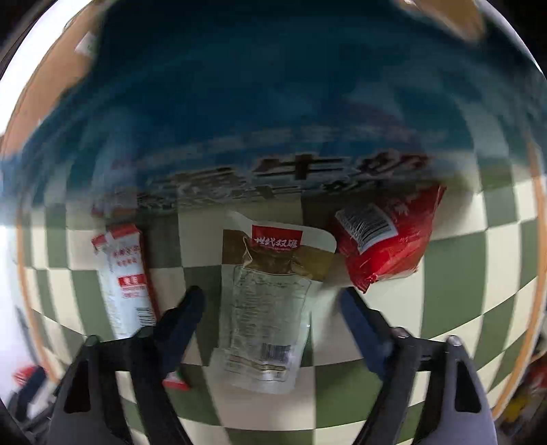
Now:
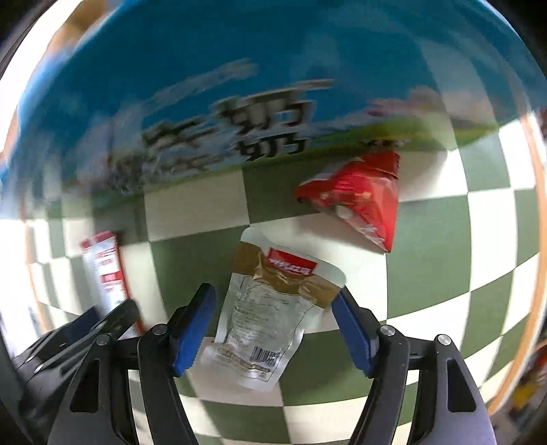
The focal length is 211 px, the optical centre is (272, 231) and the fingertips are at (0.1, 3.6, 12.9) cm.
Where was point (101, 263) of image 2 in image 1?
[120, 263]
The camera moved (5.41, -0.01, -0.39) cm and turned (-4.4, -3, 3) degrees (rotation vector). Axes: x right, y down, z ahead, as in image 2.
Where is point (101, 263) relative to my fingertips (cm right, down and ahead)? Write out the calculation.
Match in image 1: (120, 263)
Lens distortion: too large to triangulate
Estimated depth ~ 13.5 cm
Right of the camera ~ -14.7 cm
Down from the camera ~ 2.7 cm
From the fingertips = (right, down, depth) - fingertips = (-14.7, 2.7, 13.5) - (0.1, 3.6, 12.9) = (-14.8, -0.9, 0.6) cm
Would the fingertips close on that exact spot? no
